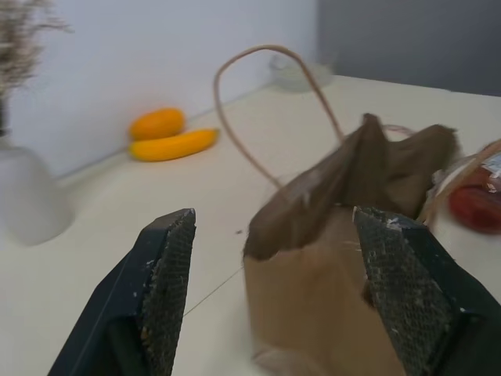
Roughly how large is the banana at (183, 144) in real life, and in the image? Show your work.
Physical size: about 16.6 cm
Edge pixels: (130, 154), (216, 139)
Size in the image = sqrt((216 - 130)^2 + (154 - 139)^2) = 87 px
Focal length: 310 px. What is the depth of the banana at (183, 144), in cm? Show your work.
Distance from the camera = focal length * physical size / size in the image = 310 * 16.6 / 87 = 59.1 cm
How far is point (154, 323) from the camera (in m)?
0.064
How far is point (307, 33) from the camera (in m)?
0.872
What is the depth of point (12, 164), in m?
0.381
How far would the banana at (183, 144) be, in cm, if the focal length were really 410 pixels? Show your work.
Distance from the camera = focal length * physical size / size in the image = 410 * 16.6 / 87 = 78.2 cm
